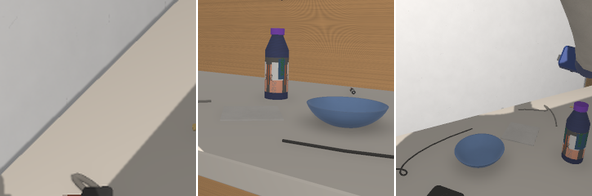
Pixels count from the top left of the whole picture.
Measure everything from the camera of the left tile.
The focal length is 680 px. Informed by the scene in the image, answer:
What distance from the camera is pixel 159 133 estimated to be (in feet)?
1.744

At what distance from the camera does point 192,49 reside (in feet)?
1.997

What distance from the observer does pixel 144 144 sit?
52.6cm

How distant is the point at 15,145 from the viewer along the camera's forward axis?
102.3cm

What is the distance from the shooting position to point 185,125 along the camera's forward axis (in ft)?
1.736

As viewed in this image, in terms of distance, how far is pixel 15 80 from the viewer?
3.274 ft
